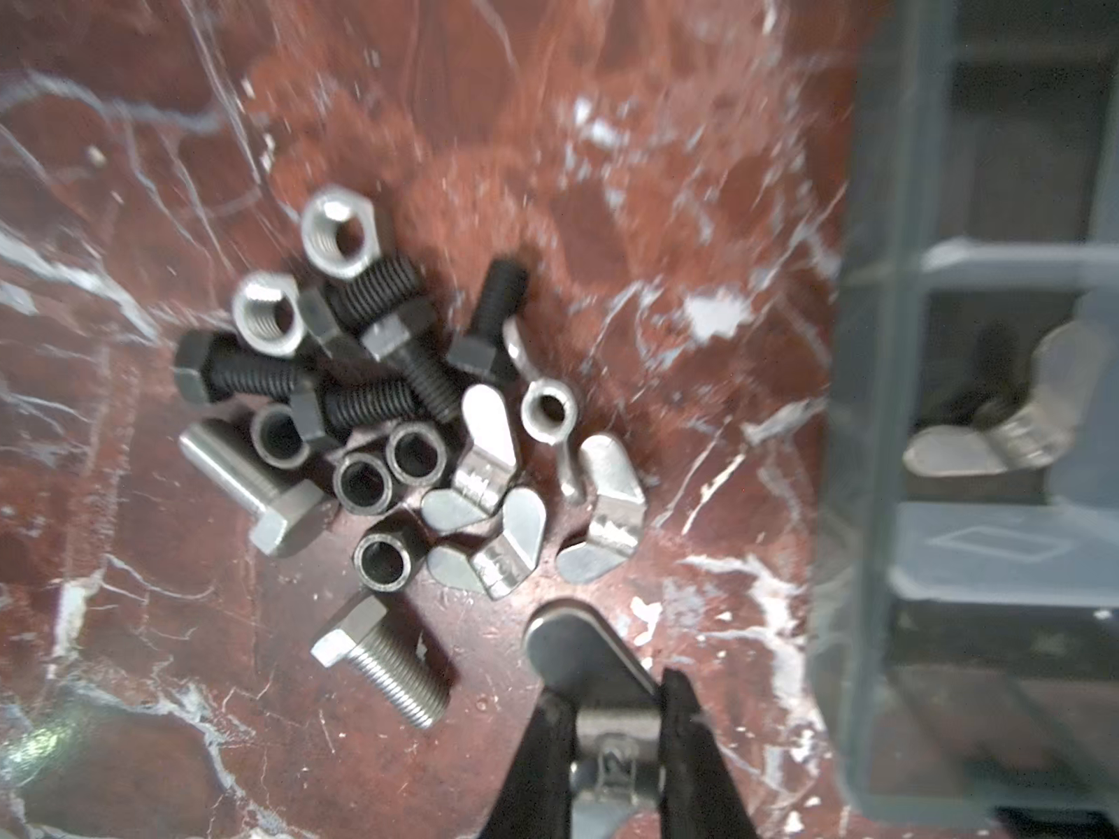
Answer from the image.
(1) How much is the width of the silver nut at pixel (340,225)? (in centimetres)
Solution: It's about 2.5 cm across.
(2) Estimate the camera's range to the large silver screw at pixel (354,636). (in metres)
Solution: Around 0.156 m.
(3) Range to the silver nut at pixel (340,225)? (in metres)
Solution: 0.154 m from the camera.
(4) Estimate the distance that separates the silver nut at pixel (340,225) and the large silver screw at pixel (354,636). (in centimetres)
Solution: That's roughly 12.6 cm.
